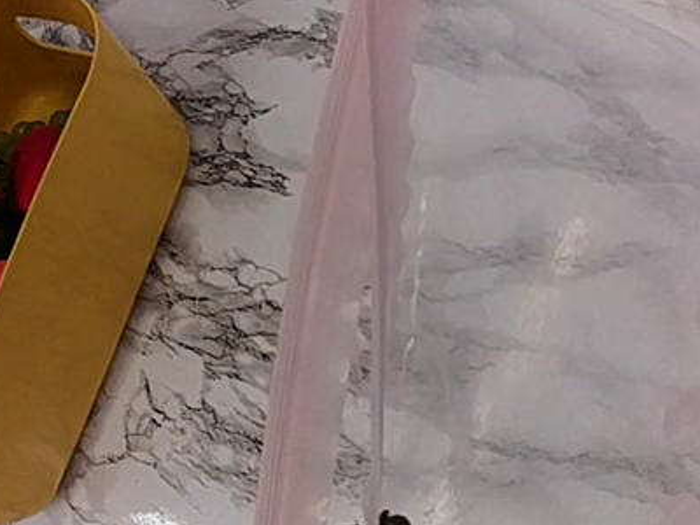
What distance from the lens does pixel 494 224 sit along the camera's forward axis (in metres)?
0.294

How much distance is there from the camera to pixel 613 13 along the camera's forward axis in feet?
0.988

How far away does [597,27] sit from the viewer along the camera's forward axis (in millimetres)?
302

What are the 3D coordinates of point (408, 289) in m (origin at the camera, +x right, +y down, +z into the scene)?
(0.029, 0.013, 0.299)

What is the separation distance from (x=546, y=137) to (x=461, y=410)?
0.145m

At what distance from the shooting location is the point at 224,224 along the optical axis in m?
0.337

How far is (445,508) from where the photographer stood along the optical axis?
10.57 inches

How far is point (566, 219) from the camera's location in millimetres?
284

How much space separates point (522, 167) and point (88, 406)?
0.271 m

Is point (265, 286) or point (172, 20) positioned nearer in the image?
point (265, 286)

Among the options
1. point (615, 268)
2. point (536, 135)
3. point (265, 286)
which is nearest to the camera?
point (615, 268)

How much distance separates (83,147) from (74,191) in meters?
0.020

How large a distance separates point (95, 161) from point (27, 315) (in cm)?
7.7

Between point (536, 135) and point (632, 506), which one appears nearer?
point (632, 506)

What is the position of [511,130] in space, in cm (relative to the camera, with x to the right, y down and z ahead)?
(8.5, -6.9, 30.3)

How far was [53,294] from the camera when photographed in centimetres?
25.9

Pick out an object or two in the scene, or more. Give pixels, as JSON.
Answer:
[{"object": "zipper", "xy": [335, 268]}, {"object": "clear zip-top bag", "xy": [648, 268]}]

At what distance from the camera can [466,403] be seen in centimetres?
27.8
